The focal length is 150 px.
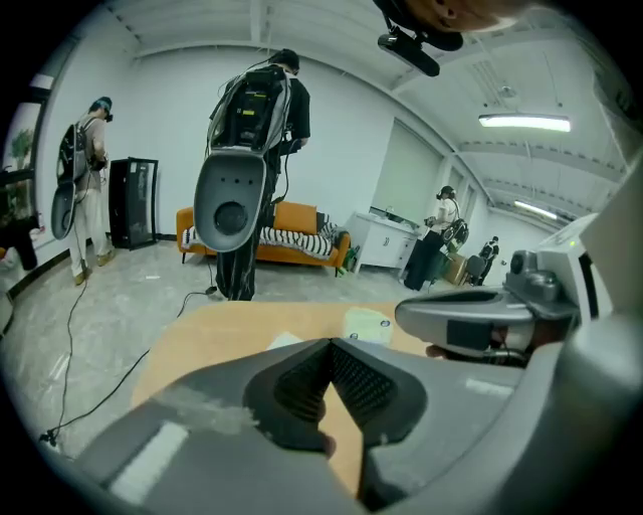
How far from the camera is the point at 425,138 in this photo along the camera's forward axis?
192.1 centimetres

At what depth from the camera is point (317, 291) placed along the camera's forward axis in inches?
55.80

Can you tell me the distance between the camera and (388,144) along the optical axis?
75.23 inches

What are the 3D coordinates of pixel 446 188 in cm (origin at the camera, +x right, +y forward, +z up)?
(156.1, 154.5, 93.2)

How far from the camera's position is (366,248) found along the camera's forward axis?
1.89m

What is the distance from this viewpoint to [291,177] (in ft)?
5.54

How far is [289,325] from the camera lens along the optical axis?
0.40 m

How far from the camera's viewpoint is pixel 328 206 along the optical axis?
77.46 inches

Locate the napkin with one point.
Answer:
(285, 342)

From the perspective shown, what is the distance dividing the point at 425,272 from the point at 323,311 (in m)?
1.98

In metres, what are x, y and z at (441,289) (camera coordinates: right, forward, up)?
(2.051, 2.283, -0.504)

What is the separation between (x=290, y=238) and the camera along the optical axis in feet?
4.62

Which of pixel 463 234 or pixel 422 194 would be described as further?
pixel 422 194

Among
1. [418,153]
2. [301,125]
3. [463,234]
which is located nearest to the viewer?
[301,125]

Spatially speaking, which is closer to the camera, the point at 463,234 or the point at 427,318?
the point at 427,318

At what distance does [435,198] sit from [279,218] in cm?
290.4

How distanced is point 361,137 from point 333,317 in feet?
7.34

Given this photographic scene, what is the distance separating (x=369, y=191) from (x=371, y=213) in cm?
34.3
